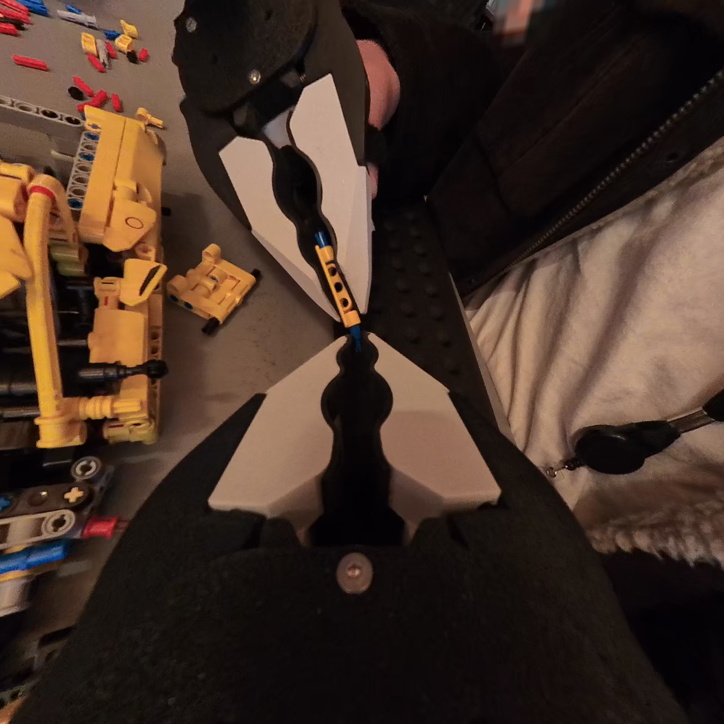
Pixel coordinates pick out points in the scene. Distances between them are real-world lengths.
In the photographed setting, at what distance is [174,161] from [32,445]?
0.711ft

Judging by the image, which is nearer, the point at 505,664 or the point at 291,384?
the point at 505,664

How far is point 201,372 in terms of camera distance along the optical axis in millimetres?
157

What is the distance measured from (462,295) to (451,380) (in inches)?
5.01

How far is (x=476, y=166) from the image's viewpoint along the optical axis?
23.7 centimetres

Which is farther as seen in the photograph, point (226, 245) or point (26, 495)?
point (226, 245)

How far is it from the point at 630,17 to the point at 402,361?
22.3 centimetres

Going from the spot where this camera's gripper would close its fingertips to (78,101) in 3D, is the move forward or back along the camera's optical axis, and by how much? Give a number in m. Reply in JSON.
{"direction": "forward", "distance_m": 0.054}

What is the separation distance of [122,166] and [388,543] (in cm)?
21.1

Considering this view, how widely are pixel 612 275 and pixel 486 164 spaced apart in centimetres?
12.4

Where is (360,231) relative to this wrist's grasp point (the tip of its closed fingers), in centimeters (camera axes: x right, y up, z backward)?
(-0.1, 4.5, 1.3)

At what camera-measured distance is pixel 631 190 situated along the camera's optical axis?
16.2 cm

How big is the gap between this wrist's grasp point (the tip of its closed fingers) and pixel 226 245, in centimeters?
12.1

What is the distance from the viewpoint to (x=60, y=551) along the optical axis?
85 mm

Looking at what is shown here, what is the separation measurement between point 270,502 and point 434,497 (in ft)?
0.115

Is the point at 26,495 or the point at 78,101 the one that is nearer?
the point at 26,495

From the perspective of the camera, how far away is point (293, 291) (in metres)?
0.208

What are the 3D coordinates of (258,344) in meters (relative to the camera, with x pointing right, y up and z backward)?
(-0.061, 0.010, -0.178)

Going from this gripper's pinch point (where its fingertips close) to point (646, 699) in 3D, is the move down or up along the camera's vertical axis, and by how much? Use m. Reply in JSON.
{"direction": "down", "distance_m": 0.059}

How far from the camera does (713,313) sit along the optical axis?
0.139 metres

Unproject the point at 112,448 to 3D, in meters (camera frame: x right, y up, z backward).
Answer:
(-0.105, -0.036, -0.127)

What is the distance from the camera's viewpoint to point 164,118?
0.235 m

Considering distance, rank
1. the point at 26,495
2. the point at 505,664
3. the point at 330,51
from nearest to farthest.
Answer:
the point at 505,664
the point at 26,495
the point at 330,51

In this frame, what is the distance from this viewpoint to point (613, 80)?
16.3 centimetres

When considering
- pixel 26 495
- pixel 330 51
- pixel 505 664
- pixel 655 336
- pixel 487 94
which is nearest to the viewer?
pixel 505 664

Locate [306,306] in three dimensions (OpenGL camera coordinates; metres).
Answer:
(-0.038, 0.038, -0.206)

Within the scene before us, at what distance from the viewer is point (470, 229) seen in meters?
0.255
